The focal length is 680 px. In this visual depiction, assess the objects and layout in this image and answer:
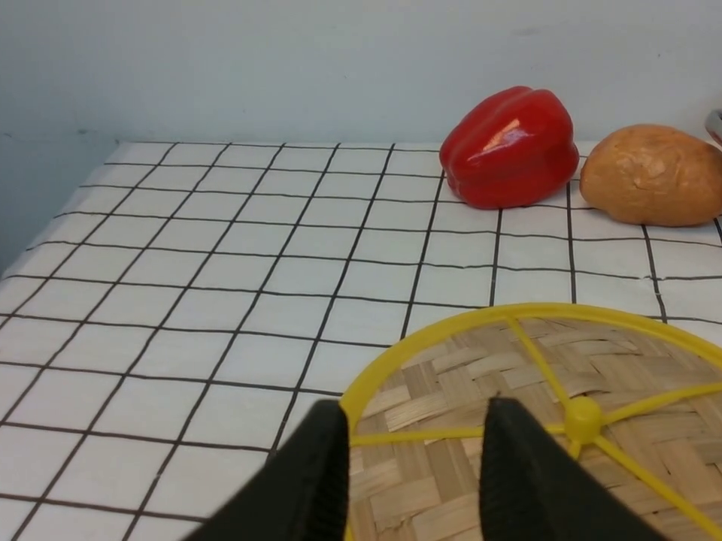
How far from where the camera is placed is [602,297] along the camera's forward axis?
0.36 meters

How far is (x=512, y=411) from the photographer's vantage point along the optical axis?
10.6 cm

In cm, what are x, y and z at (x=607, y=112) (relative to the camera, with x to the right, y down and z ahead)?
(18.2, -11.7, 49.4)

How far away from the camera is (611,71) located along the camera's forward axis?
0.48 meters

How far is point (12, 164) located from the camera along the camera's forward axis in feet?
1.93

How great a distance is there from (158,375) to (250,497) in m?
0.27

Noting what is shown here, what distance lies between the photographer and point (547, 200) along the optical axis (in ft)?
1.45

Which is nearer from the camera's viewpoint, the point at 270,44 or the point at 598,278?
the point at 598,278

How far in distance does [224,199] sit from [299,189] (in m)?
0.05

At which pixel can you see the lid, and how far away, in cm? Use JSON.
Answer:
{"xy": [670, 421], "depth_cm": 27.6}

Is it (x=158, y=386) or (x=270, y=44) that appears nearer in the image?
(x=158, y=386)

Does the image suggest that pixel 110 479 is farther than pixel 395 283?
No

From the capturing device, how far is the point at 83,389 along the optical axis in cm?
33.6

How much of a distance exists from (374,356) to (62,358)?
15.8 cm

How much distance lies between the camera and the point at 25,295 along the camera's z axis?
401mm

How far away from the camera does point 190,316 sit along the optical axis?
37.5 centimetres

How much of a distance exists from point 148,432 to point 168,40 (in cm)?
31.1

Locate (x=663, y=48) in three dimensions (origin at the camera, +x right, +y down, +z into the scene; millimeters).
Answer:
(209, -154, 462)
